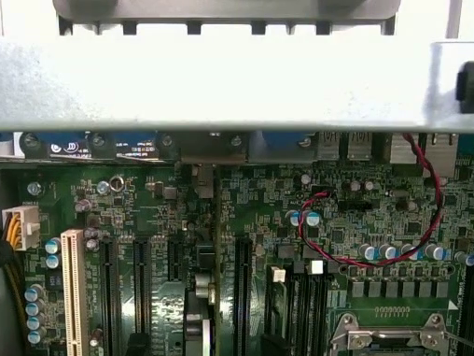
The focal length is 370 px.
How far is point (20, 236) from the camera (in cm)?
20.0
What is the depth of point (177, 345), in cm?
23.3
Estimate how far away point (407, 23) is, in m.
0.222
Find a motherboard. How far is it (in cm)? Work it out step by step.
Pixel: (186, 254)
Edge pixels: (28, 315), (464, 276)
Size in the image = √((464 - 28)² + (315 - 276)²) = 438 px
True size ≈ 27.0 cm
Distance = focal length · true size / size in the image = 370 · 27.0 / 438 = 22.8 cm
